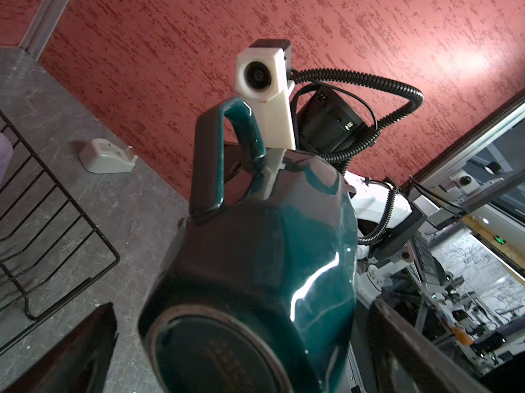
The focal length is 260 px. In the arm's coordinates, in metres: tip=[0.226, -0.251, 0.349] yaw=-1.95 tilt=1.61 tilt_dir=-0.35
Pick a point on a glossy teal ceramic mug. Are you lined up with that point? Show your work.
Glossy teal ceramic mug: at (244, 326)
Spot straight below the gripper: (241, 314)
Error right in the image ≈ -0.013 m
Error up in the image ≈ -0.019 m
Image right, in the arm's axes = (cos(yaw), sin(yaw)) = (cos(-1.95), sin(-1.95)) = (-0.370, -0.929)
Image up, in the arm's axes = (-sin(yaw), cos(yaw)) = (0.929, -0.370)
Move = error right * image right + error up * image up = -0.013 * (-0.370, -0.929) + (-0.019) * (0.929, -0.370) = (-0.013, 0.019) m
Target = tip + move = (0.226, -0.251) + (-0.013, 0.019) = (0.213, -0.232) m
Distance to move = sqrt((-0.013)^2 + 0.019^2) = 0.023 m
Lined up (within 0.02 m)? 0.023 >= 0.02, so no
